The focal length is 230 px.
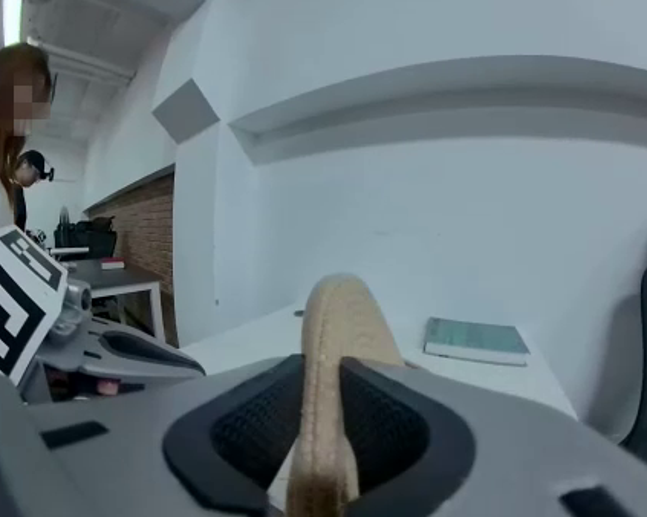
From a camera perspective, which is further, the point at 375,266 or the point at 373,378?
the point at 375,266

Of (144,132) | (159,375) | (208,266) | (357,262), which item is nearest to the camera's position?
(159,375)

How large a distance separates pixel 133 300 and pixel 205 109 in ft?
7.303

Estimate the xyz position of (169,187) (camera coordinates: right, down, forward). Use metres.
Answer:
(-1.129, -0.508, 1.452)

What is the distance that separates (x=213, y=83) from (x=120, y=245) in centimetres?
249.0

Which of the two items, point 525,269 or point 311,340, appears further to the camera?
point 525,269

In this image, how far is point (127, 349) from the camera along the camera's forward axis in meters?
0.167

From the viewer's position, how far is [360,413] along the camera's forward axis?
0.093m

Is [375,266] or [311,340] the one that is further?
[375,266]

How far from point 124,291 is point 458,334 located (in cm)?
153.2

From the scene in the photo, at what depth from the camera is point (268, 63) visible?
2.272ft

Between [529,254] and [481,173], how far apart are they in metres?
0.263

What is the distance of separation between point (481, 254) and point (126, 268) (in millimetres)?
2055

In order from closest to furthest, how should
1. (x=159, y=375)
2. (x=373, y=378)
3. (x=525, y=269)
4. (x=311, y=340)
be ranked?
(x=373, y=378) < (x=311, y=340) < (x=159, y=375) < (x=525, y=269)

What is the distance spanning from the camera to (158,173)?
1.333 meters

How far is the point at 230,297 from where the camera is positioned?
36.25 inches

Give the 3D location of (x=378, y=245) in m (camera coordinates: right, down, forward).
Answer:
(0.175, -0.041, 0.723)

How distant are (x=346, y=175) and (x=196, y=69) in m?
0.723

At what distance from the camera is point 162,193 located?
4.966ft

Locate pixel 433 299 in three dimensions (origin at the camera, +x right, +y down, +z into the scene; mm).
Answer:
(329, 124, 654)

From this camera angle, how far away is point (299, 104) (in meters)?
0.699

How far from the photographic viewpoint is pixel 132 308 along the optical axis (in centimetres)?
205.7

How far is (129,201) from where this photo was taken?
1955 millimetres
